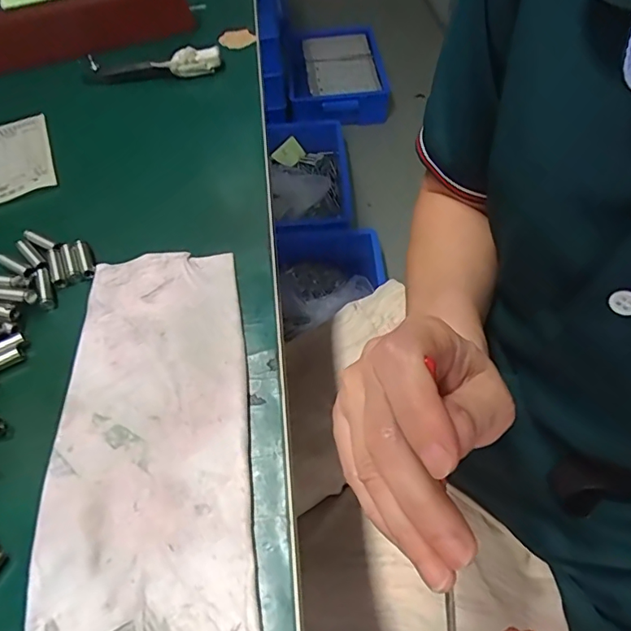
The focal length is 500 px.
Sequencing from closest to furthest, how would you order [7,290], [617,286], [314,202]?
[617,286] → [7,290] → [314,202]

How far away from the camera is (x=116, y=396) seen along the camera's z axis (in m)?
0.232

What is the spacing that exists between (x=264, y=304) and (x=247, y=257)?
0.118 feet

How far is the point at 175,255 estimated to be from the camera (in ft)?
0.900

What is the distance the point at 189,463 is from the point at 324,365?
0.654 feet

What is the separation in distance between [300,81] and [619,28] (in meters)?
1.493

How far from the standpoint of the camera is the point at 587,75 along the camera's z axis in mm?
182

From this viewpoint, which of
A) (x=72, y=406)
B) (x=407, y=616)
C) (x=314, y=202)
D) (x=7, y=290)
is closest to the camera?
(x=72, y=406)

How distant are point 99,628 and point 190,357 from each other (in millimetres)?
112

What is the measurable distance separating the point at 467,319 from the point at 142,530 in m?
0.190

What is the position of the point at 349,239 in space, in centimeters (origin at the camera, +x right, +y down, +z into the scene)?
(8.5, -19.2, 125.0)

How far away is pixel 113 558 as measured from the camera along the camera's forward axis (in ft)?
0.630

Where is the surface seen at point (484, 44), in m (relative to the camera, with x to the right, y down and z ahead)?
(0.088, -0.142, 0.259)

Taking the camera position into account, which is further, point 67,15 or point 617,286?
point 67,15

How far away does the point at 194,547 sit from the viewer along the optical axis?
195mm

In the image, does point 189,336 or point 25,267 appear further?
point 25,267

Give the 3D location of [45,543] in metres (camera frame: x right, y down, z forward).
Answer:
(-0.105, 0.088, 0.192)

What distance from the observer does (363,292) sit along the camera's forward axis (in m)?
1.115

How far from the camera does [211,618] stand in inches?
7.11

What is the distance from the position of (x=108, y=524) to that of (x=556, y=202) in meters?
0.222

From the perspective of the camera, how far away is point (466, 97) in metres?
0.287

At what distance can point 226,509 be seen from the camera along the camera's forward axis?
7.87 inches

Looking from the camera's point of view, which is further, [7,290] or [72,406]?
[7,290]
